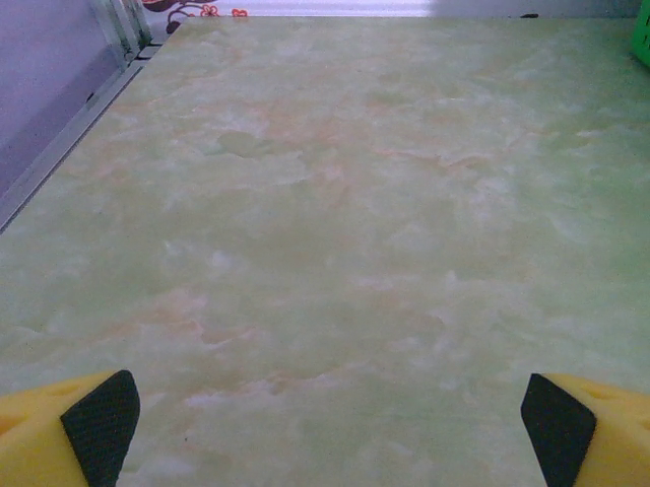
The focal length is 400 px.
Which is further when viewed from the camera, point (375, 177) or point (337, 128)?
point (337, 128)

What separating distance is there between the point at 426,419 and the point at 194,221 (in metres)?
0.155

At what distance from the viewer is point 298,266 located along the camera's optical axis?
20.0cm

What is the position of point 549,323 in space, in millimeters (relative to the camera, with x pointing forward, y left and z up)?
(174, -99, -35)

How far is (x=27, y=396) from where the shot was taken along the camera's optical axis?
0.247ft

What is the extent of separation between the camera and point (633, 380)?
0.156 metres

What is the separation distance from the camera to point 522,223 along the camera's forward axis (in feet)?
0.693

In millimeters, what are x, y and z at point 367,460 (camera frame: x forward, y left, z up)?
(143, -15, -78)

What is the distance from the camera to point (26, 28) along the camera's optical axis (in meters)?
0.320

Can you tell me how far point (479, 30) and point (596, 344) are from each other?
30.9 centimetres

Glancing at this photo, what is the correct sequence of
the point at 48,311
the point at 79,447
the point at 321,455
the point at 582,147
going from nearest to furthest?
1. the point at 79,447
2. the point at 321,455
3. the point at 48,311
4. the point at 582,147

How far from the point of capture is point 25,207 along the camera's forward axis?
238mm

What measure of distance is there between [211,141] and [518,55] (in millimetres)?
261

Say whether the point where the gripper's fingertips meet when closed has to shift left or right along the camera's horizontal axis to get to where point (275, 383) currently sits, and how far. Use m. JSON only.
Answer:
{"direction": "left", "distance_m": 0.021}

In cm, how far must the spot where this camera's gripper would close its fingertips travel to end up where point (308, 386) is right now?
7.2

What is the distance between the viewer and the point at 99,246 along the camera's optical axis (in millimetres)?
215

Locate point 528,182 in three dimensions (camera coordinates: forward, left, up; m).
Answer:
(0.232, -0.119, 0.036)

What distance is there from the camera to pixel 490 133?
0.263 metres

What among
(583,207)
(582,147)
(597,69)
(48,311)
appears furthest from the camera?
(597,69)

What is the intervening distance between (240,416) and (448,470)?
0.079 metres

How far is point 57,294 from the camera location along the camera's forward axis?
7.70 inches

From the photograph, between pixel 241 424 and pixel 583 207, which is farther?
pixel 583 207

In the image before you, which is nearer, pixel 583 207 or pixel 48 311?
pixel 48 311

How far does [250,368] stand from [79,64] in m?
0.364

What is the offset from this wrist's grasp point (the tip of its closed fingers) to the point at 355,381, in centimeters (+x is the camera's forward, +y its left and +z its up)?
(6.6, -1.1, -2.7)

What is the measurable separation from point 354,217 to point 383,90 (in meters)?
0.135

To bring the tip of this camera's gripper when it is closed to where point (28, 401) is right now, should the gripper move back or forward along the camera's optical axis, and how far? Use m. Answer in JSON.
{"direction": "back", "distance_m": 0.022}
